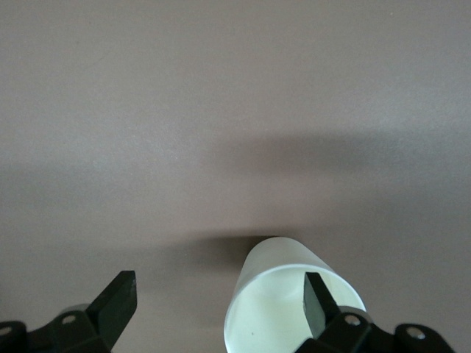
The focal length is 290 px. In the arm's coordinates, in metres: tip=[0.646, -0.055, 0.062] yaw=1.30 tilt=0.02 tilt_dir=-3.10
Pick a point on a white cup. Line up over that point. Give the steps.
White cup: at (266, 318)
Going straight down, the gripper lands at: (225, 250)
Gap right in the picture ≈ 0.029 m
Gap up in the picture ≈ -0.043 m
Picture right, in the arm's axes = (cos(yaw), sin(yaw)) = (cos(1.30), sin(1.30)) = (0.267, 0.964)
Picture up, in the arm's axes = (-sin(yaw), cos(yaw)) = (-0.964, 0.267)
Move = gap right × picture right + gap up × picture up = 0.029 × (0.267, 0.964) + (-0.043) × (-0.964, 0.267) = (0.049, 0.016) m
Goal = tip + move = (0.646, -0.055) + (0.049, 0.016) = (0.695, -0.039) m
Length of the move = √(0.049² + 0.016²) = 0.052 m
Lined up before the move (within 0.02 m)? 0.052 ≥ 0.02, so no
